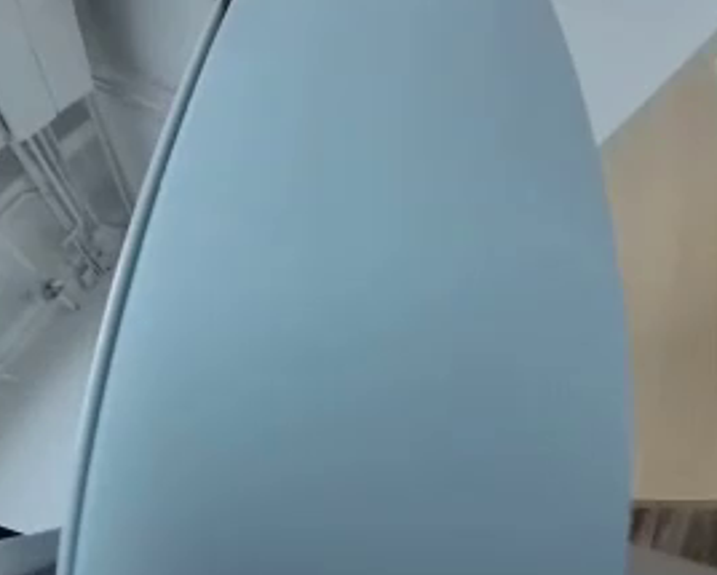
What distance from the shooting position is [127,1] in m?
1.64

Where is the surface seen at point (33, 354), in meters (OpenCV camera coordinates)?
(-2.767, 0.529, 2.813)

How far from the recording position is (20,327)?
2684 mm

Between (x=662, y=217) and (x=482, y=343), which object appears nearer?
(x=482, y=343)

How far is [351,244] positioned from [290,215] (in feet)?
0.04

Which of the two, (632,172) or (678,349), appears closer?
(678,349)

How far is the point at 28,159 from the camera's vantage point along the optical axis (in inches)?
82.86

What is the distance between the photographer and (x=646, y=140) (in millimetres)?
960

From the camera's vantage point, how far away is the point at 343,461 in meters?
0.06

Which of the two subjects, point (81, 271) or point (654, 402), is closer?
point (654, 402)

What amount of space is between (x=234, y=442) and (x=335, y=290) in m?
0.03

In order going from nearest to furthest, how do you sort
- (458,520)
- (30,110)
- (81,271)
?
(458,520) → (30,110) → (81,271)

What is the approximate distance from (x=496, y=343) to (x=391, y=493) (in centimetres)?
3.1

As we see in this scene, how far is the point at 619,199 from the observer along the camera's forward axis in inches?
36.98

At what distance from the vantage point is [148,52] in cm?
185.6

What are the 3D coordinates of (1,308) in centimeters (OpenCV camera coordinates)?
(-275.9, 11.3, 247.5)

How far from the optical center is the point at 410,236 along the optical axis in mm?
74

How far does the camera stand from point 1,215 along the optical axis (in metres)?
2.13

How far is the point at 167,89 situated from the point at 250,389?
249.5 centimetres

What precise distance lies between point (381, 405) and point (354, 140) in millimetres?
52

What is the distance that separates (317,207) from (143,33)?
94.35 inches

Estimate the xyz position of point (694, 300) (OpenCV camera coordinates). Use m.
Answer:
(0.499, 0.010, 0.520)

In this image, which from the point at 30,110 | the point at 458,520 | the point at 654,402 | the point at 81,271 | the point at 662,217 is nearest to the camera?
the point at 458,520
